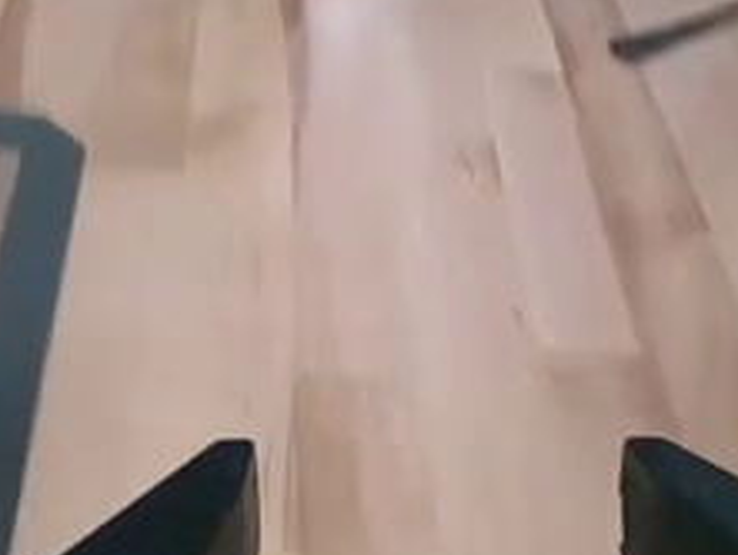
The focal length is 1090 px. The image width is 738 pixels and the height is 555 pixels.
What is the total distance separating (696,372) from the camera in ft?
1.379

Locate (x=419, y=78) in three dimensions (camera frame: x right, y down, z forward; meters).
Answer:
(0.024, -0.096, 0.531)

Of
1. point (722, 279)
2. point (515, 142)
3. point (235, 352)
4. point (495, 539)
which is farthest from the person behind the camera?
point (515, 142)

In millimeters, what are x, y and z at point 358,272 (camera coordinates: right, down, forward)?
(-4, -2, 428)

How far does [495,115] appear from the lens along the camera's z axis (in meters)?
0.521

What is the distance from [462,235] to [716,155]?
0.509ft

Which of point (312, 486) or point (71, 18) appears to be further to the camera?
point (71, 18)

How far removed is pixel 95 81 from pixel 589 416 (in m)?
0.263

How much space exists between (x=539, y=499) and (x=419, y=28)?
28.7 centimetres

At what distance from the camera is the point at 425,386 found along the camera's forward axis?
1.282 feet

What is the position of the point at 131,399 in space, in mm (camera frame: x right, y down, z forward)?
(-80, 41, 364)

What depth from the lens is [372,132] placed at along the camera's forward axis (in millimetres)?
495

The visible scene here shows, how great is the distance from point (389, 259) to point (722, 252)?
15.2cm

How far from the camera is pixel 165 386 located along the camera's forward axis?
370 mm

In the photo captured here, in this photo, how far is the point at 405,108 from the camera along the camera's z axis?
1.683 feet

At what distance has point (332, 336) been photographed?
40.1cm

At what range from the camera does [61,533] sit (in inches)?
12.74

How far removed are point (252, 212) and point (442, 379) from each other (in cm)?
10.9

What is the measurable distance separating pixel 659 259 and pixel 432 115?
126 millimetres

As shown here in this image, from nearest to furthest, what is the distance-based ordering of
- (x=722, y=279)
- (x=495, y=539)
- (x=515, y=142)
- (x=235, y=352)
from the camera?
1. (x=495, y=539)
2. (x=235, y=352)
3. (x=722, y=279)
4. (x=515, y=142)

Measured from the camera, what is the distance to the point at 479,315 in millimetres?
421

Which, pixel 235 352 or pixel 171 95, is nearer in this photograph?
pixel 235 352
